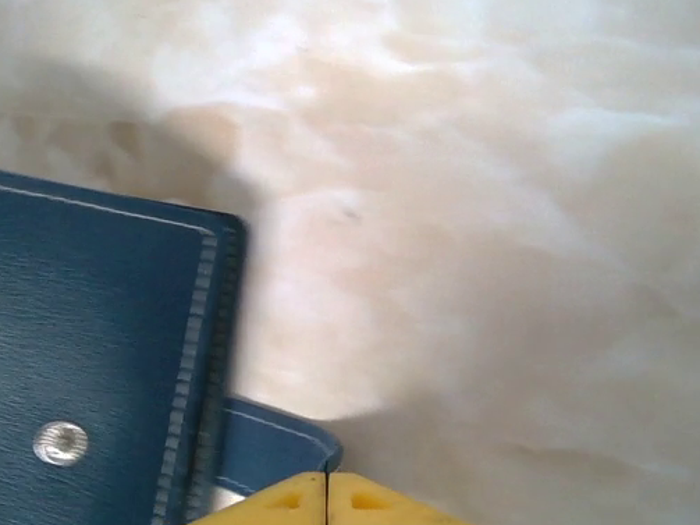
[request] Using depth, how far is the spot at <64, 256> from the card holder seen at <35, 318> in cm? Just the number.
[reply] 1.4
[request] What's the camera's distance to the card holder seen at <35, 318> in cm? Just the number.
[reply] 11.1
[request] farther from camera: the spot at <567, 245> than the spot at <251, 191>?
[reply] No
